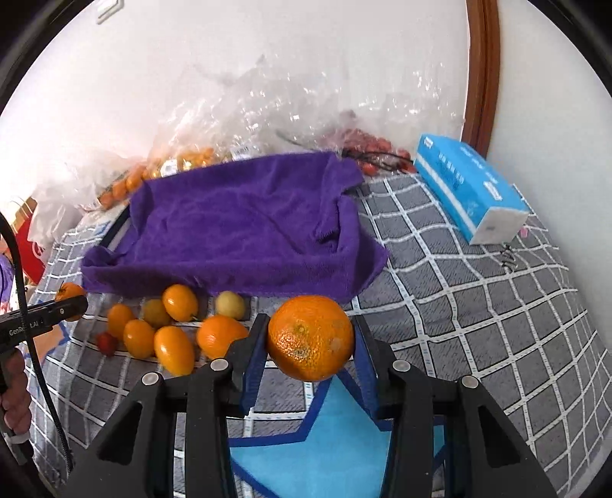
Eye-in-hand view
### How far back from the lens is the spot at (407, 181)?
11.0 in

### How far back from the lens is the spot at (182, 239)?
10.1 in

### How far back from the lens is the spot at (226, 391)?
2.5 in

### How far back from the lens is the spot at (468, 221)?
8.0 in

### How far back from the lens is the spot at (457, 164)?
8.4 in

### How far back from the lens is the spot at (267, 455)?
4.3 in

